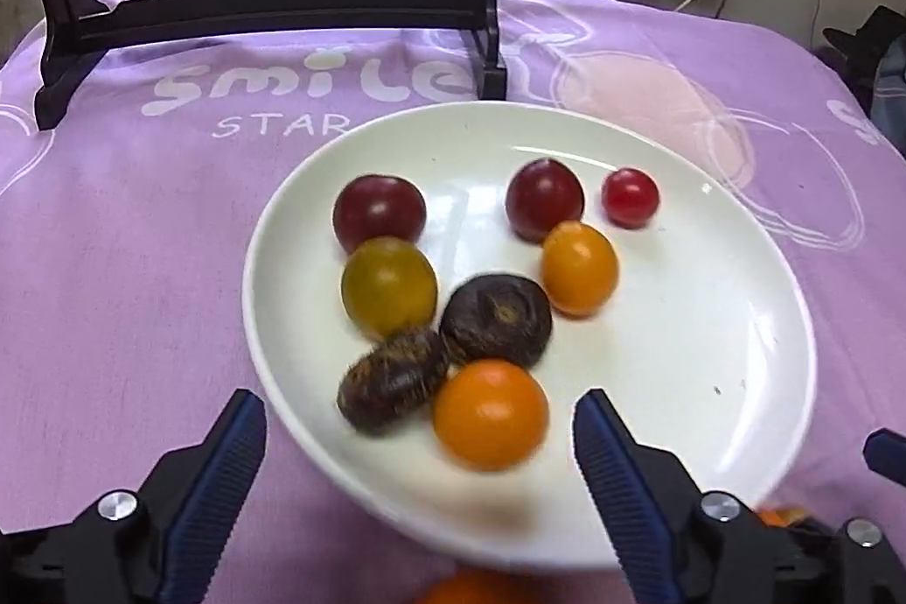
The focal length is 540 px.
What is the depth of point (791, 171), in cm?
32.6
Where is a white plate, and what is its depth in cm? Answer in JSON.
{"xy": [706, 405], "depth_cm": 20.2}
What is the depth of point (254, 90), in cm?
34.7
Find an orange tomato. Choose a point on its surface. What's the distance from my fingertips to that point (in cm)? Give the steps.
Where the fingertips would meet: at (416, 404), depth ≈ 13.1 cm
Orange tomato: at (491, 414), depth ≈ 16.2 cm
Forward = object depth - fingertip depth = 16.2 - 13.1 = 3.1 cm
Right of the fingertips ≈ 2.3 cm
Down from the fingertips ≈ 1.2 cm
Distance = √(forward² + right² + down²) = √(3.1² + 2.3² + 1.2²) = 4.0 cm
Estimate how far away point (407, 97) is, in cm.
34.7
